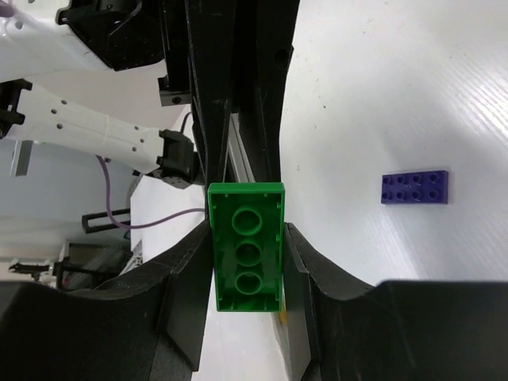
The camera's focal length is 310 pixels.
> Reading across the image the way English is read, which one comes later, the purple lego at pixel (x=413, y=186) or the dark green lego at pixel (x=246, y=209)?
the purple lego
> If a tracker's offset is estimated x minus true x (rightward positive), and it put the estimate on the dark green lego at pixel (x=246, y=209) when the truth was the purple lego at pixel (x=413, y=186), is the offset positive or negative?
negative
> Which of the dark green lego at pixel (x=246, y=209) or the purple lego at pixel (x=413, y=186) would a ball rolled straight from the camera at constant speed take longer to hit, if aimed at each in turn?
the purple lego
